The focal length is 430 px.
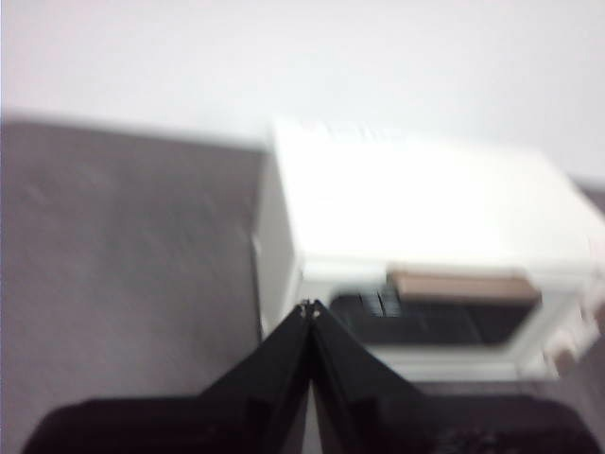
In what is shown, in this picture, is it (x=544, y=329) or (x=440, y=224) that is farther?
(x=544, y=329)

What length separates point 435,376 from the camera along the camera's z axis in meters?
0.50

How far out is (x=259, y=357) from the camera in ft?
0.31

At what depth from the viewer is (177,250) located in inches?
22.60

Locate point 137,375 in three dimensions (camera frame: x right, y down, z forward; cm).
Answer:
(-17.2, 14.8, 43.2)

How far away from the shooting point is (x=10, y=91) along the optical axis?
2.278 ft

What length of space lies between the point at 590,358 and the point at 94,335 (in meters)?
0.64

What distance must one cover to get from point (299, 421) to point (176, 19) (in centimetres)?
69.4

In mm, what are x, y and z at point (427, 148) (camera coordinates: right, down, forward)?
(141, -95, 513)

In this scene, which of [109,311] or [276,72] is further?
[276,72]

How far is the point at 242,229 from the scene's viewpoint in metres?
0.64

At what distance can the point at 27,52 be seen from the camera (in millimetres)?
659

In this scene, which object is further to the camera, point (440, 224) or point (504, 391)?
point (504, 391)

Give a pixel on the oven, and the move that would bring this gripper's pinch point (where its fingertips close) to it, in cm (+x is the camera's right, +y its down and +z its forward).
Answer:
(415,199), offset (10.3, -5.8, 29.7)

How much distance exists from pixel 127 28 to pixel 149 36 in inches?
1.31

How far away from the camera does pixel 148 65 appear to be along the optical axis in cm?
69.7

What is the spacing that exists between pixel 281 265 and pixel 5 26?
0.60m

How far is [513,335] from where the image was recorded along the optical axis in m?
0.48
